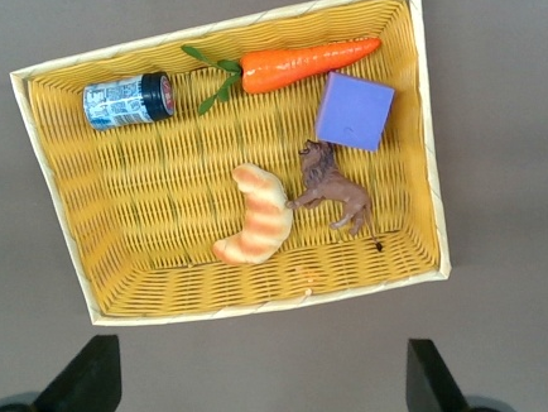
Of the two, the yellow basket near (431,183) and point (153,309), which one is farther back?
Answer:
Point (153,309).
